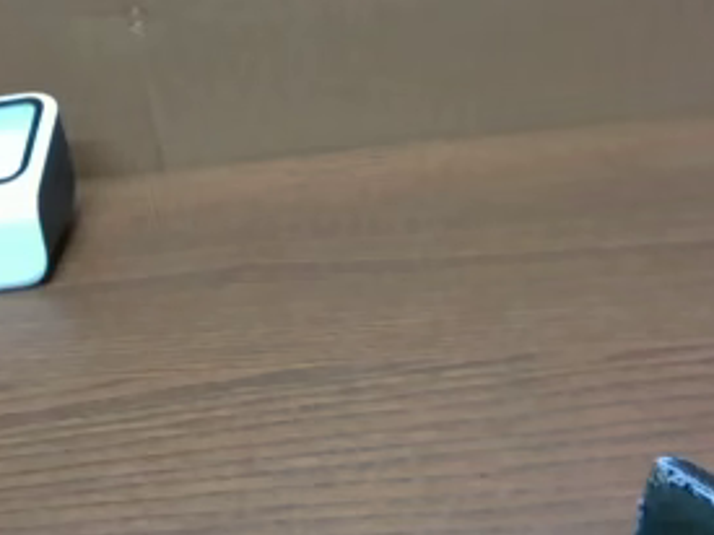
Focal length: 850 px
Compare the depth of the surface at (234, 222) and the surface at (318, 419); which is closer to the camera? the surface at (318, 419)
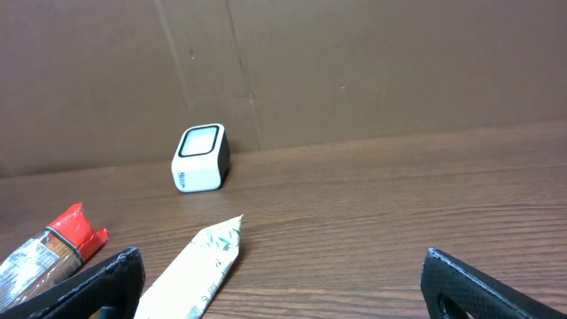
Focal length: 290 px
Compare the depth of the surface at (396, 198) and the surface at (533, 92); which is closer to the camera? the surface at (396, 198)
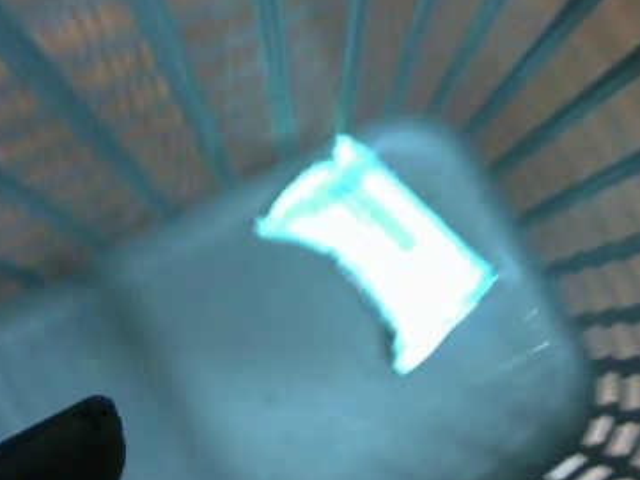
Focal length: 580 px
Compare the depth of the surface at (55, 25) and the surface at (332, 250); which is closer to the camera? the surface at (55, 25)
